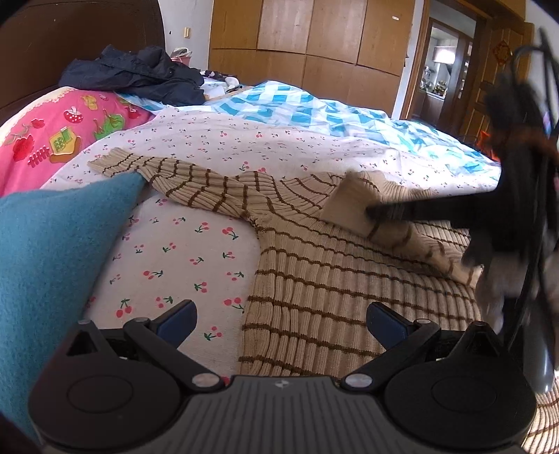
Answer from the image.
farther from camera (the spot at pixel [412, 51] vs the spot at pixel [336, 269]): the spot at pixel [412, 51]
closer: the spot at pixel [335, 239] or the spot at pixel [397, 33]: the spot at pixel [335, 239]
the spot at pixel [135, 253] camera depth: 8.8 inches
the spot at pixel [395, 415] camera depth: 1.7 inches
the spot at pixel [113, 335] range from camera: 3.1 inches
